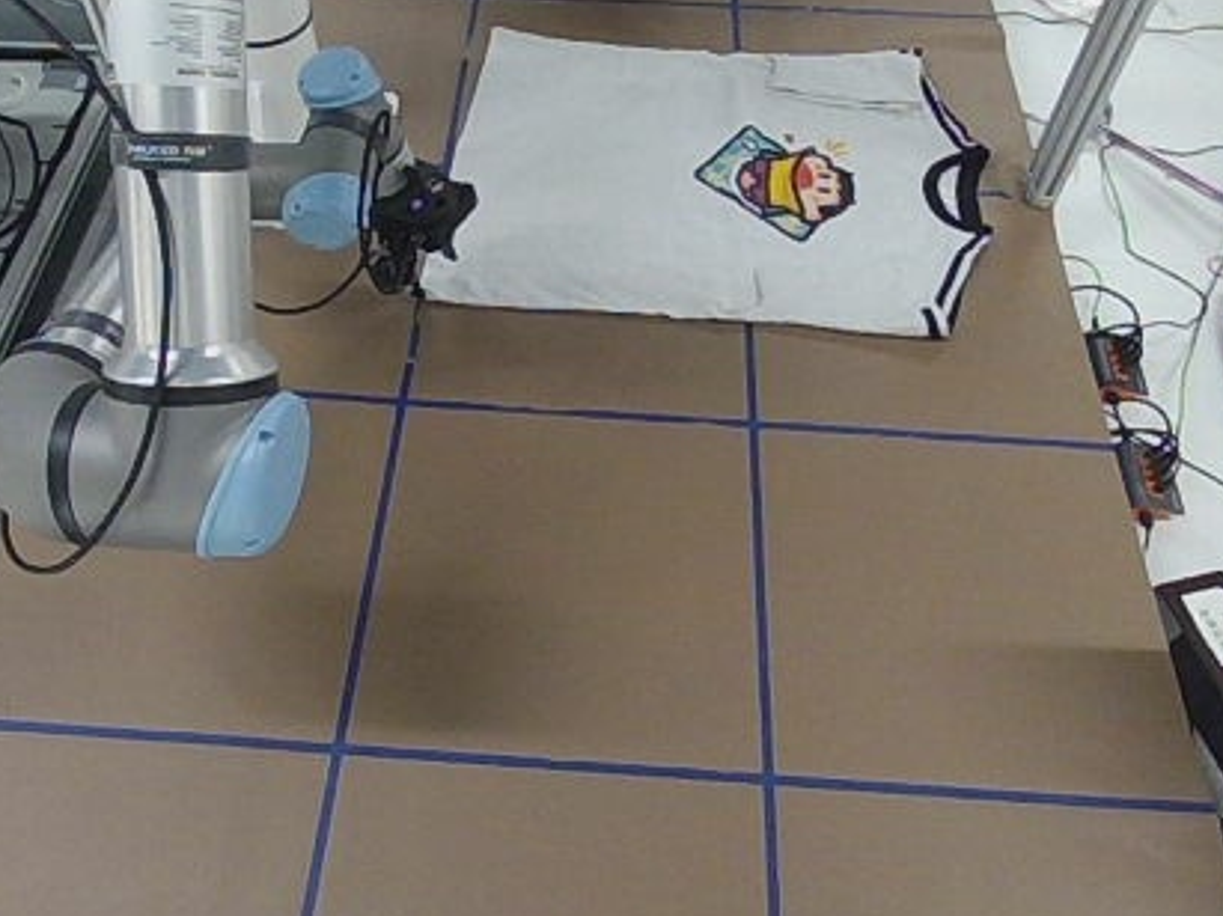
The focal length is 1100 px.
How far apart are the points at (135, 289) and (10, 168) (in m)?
2.17
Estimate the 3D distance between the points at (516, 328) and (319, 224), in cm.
34.4
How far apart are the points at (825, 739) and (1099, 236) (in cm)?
93.5
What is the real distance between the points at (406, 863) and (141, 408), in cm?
48.6
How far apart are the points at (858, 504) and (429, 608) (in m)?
0.47
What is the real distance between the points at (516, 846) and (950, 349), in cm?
76.3
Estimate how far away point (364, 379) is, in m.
1.27
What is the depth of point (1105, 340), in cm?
138.6
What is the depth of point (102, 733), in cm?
103.0
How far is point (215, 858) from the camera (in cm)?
96.6
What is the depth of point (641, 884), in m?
0.95
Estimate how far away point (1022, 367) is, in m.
1.28
